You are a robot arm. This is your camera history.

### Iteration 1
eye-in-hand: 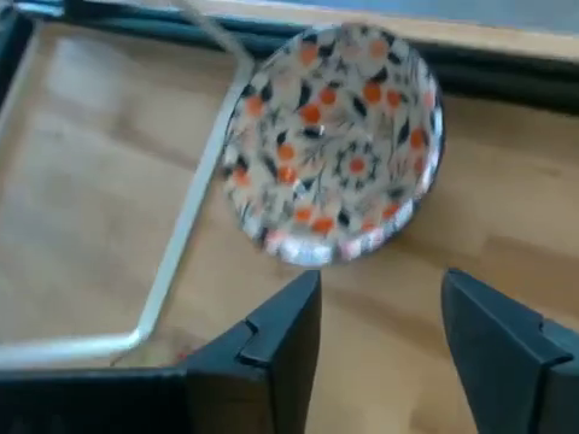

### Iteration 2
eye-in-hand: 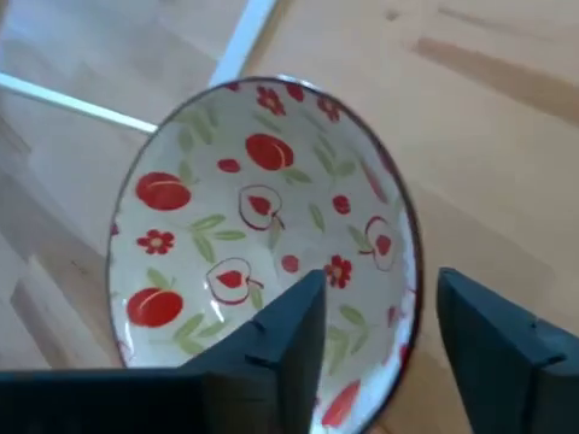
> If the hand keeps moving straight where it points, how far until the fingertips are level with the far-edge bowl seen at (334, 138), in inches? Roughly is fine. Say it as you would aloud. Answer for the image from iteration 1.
six inches
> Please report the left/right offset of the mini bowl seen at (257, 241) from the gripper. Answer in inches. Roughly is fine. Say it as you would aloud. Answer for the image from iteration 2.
two inches left
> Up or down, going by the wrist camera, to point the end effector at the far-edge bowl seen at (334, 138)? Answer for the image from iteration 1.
up
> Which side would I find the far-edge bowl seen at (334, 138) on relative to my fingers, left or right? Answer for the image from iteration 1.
left
